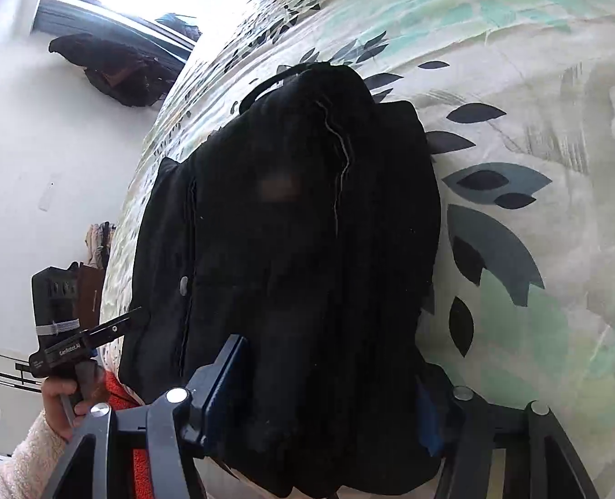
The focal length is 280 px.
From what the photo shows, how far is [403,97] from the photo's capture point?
15.2 cm

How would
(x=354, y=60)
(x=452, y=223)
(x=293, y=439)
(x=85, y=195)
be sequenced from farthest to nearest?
(x=85, y=195) > (x=354, y=60) > (x=452, y=223) > (x=293, y=439)

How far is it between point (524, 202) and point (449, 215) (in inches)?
1.38

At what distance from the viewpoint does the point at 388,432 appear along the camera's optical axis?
3.47 inches

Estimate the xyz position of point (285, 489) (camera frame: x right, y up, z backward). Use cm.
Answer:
(-1.2, -11.5, -9.8)

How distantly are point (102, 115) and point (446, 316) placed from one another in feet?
9.178

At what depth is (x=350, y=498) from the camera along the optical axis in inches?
3.72

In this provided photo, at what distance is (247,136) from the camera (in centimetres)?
13.6

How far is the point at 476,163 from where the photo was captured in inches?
4.25

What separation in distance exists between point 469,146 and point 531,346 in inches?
3.70

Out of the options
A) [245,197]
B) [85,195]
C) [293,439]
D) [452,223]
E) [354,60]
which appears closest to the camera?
[293,439]

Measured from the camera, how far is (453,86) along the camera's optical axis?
128 mm

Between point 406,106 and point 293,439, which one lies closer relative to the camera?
point 293,439

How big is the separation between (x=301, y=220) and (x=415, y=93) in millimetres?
115

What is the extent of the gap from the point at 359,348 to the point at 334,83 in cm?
11.6

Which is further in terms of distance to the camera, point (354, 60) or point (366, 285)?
point (354, 60)

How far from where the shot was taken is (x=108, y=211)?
1.814 meters

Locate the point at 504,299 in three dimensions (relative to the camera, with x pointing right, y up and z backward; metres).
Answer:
(0.075, -0.018, -0.086)

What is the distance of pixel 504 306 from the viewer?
0.280ft

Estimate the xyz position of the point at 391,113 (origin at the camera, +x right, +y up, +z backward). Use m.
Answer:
(0.043, 0.071, -0.129)

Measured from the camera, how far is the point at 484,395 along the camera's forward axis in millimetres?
79

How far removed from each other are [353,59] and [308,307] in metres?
0.225
